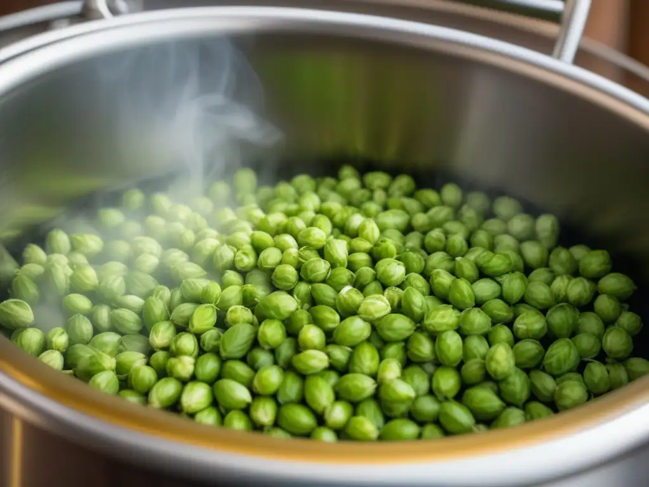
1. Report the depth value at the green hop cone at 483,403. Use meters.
The green hop cone at 483,403 has a depth from the camera of 0.522 m.
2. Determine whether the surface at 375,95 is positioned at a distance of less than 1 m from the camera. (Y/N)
Y
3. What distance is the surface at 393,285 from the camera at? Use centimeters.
From the viewpoint of this photo, the surface at 393,285 is 58.3 cm away.
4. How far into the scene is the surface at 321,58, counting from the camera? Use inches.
The surface at 321,58 is at a depth of 25.6 in.
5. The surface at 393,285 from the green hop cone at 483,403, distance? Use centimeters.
Straight-line distance, the surface at 393,285 to the green hop cone at 483,403: 9.7 cm.
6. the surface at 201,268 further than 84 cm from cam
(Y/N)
N
